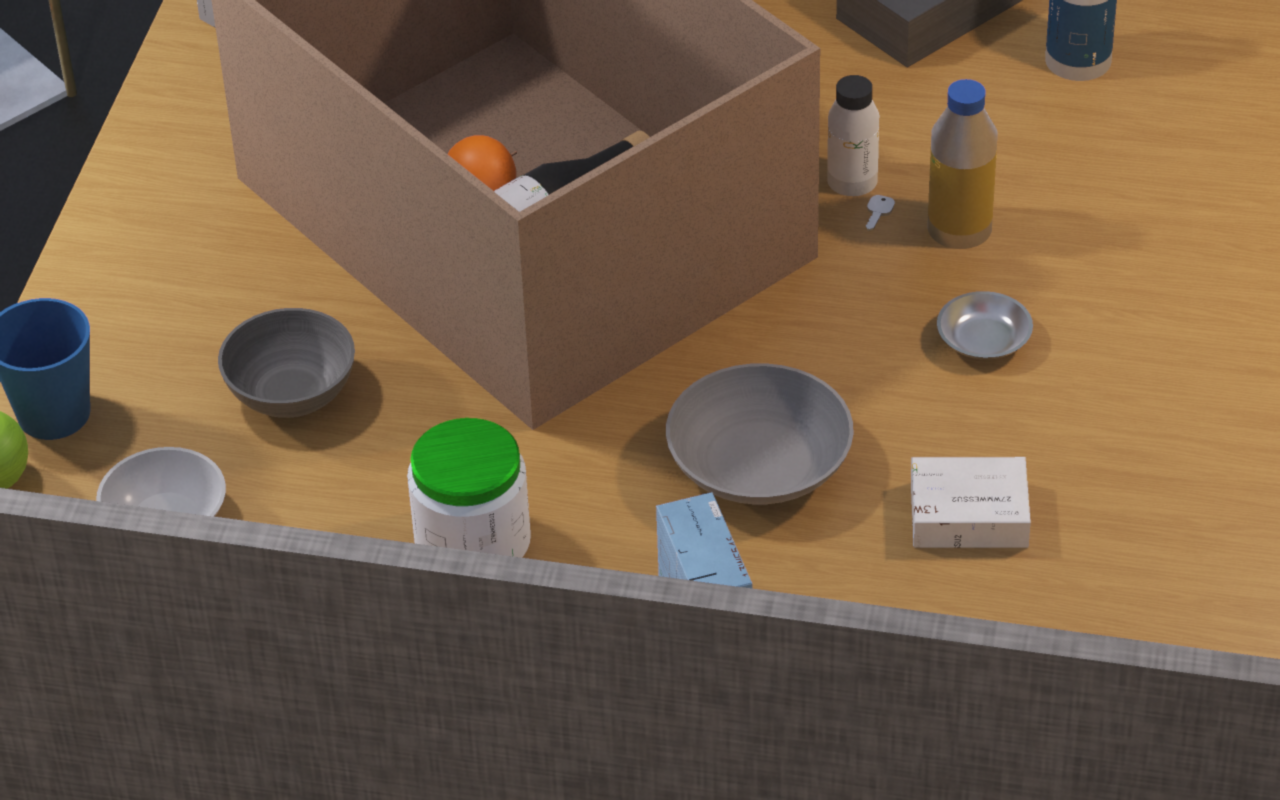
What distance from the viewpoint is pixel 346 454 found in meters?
2.666

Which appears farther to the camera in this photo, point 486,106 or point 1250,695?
point 486,106

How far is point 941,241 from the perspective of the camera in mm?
2815

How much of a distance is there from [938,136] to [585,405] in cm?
35.9

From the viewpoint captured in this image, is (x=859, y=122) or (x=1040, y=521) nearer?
(x=1040, y=521)

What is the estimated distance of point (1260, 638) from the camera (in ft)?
8.222

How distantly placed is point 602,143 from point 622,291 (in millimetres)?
291

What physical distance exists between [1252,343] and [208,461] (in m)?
0.829

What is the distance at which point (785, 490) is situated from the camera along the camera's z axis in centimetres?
261.9

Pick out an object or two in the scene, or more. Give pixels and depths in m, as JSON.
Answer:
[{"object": "box", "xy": [970, 502], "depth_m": 2.571}, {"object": "bottle", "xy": [962, 169], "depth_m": 2.752}]

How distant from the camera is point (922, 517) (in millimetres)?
2562

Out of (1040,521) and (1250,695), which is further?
(1040,521)

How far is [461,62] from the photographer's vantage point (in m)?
2.997

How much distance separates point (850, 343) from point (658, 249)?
7.37 inches

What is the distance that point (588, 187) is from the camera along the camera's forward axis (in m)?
2.558

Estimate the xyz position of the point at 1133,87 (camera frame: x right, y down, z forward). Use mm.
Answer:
(425, -269, 2952)

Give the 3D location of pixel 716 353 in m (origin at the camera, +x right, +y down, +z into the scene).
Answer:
(0.061, -0.037, 2.734)

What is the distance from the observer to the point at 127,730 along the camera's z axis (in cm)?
223.5
